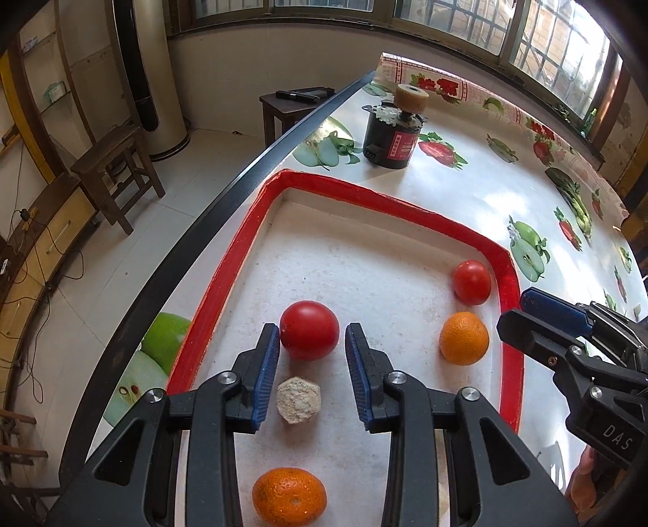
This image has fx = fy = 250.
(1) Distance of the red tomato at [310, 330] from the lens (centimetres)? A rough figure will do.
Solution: About 12 cm
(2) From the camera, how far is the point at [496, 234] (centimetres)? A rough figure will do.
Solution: About 21 cm
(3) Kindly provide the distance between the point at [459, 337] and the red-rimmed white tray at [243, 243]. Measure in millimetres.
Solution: About 143 mm
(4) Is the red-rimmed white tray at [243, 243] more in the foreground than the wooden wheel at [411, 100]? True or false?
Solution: True
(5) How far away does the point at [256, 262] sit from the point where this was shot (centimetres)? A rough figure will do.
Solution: About 17 cm
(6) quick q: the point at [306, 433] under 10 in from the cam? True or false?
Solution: True
